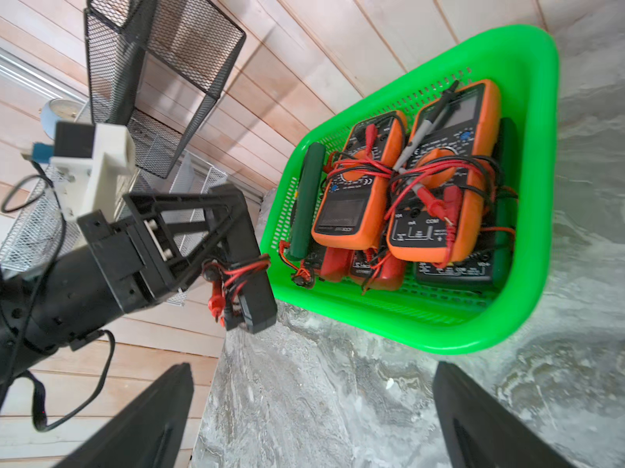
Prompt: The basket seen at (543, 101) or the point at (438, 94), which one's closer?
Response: The basket seen at (543, 101).

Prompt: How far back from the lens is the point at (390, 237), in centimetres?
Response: 25.6 cm.

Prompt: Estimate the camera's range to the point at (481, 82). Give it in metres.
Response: 0.248 m.

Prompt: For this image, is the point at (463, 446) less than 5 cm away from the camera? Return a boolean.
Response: False

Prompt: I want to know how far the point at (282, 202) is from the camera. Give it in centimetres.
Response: 45.8 cm.

